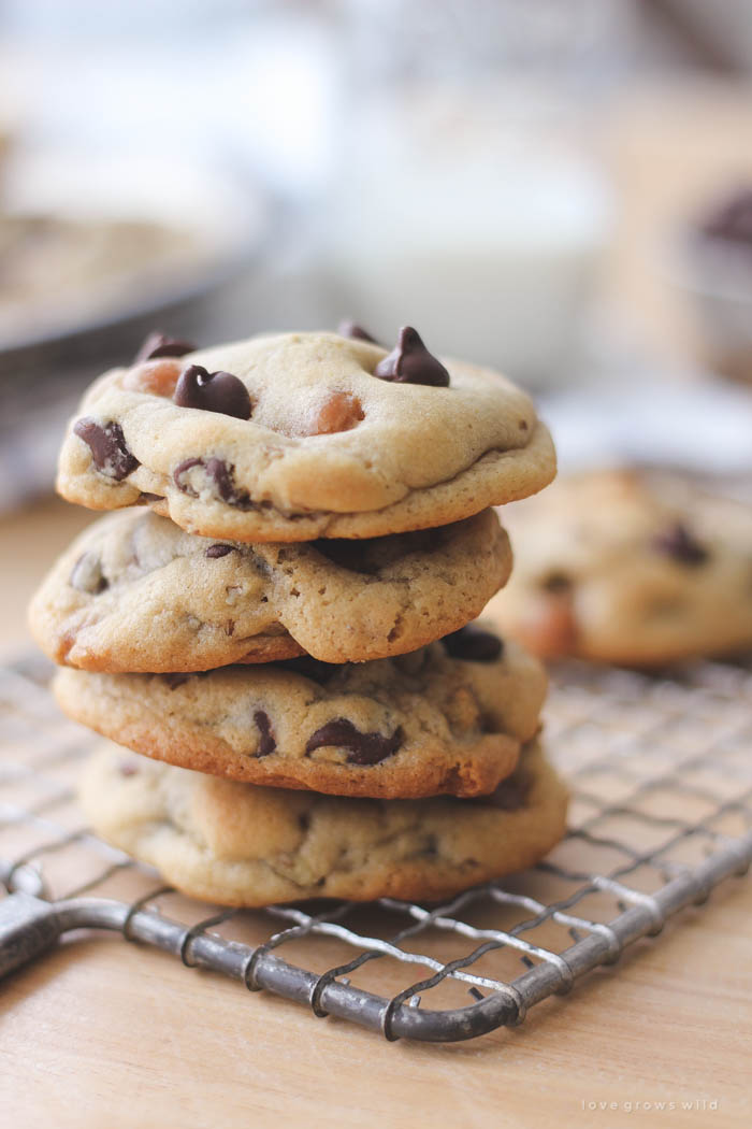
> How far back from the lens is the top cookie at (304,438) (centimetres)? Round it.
27 cm
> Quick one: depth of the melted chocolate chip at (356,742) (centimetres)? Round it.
28 cm
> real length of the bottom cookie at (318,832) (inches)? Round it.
3 in
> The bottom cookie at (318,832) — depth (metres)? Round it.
0.29 m
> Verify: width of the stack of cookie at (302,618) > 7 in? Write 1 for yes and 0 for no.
0
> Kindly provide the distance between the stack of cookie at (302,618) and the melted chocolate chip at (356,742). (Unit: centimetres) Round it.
2 cm
